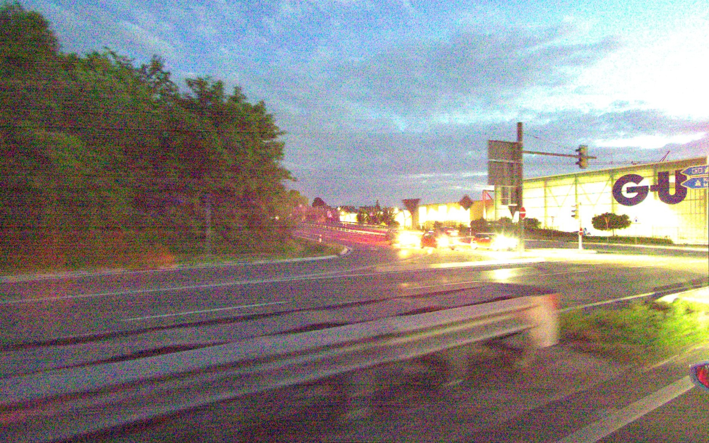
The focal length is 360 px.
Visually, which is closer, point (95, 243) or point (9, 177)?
point (9, 177)

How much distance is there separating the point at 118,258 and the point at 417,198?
46.8 ft

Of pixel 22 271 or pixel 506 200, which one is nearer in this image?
pixel 22 271

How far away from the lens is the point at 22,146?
1835cm

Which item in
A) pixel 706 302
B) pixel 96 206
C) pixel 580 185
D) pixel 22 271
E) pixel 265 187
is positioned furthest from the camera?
pixel 580 185

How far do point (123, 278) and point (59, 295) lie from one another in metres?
3.43

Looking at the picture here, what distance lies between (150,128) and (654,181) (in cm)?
6817

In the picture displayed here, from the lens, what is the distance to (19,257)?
48.9 ft

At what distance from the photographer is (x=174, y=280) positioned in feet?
37.6

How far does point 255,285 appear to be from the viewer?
10.1 meters

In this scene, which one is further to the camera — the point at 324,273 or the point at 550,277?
the point at 324,273

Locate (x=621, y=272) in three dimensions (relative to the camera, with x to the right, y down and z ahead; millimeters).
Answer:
(9222, 1631, 12695)

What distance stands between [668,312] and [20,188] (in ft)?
70.7

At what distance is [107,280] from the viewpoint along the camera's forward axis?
11651 mm

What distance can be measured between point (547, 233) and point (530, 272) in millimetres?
44065

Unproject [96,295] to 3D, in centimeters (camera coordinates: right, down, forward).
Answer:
(-629, 165, 876)

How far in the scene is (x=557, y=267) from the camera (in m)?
14.6

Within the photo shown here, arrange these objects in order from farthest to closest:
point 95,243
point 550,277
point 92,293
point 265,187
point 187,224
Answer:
point 265,187, point 187,224, point 95,243, point 550,277, point 92,293

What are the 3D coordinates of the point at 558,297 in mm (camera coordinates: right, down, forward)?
(4324, 1506, 7802)

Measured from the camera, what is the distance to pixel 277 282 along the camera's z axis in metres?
10.6

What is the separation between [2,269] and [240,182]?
1144 centimetres

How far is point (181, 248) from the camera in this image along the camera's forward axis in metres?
19.8

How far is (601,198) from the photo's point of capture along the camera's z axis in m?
62.9
